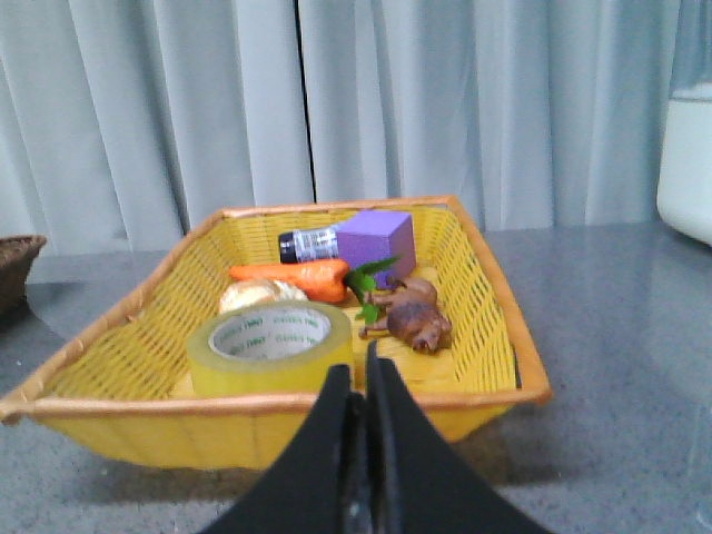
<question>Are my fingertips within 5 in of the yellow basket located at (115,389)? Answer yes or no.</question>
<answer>no</answer>
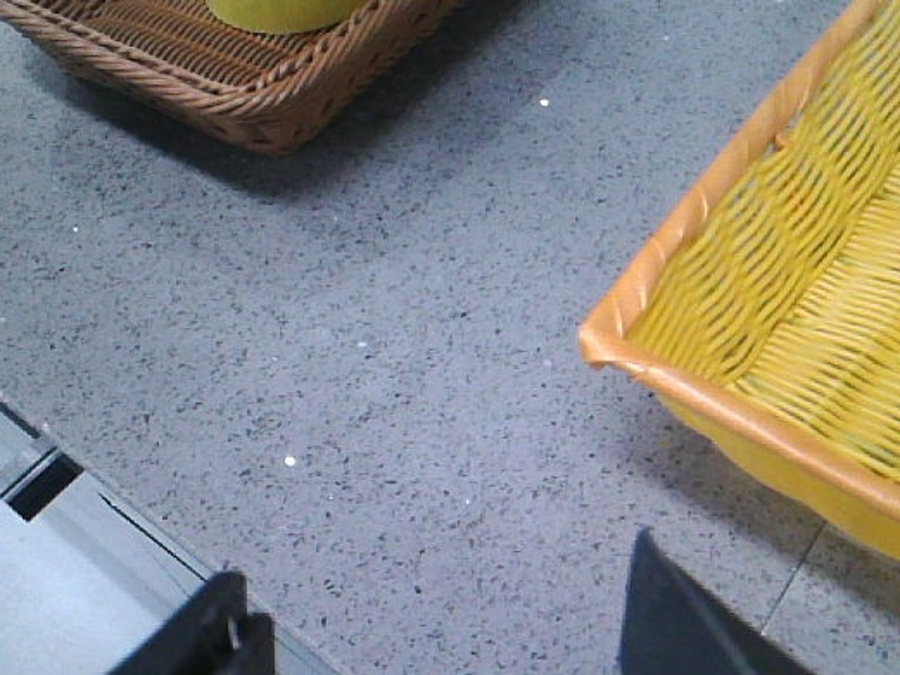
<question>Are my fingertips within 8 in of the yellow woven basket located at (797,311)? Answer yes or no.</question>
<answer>no</answer>
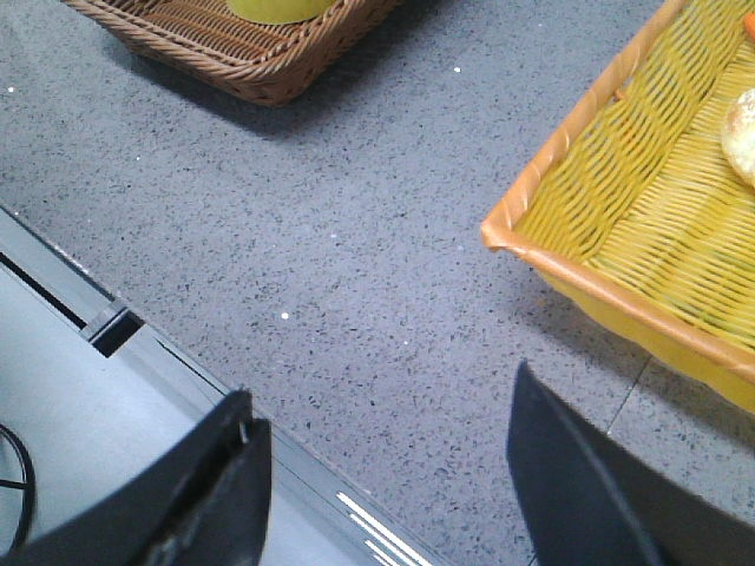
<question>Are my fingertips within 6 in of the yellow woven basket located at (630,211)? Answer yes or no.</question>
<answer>no</answer>
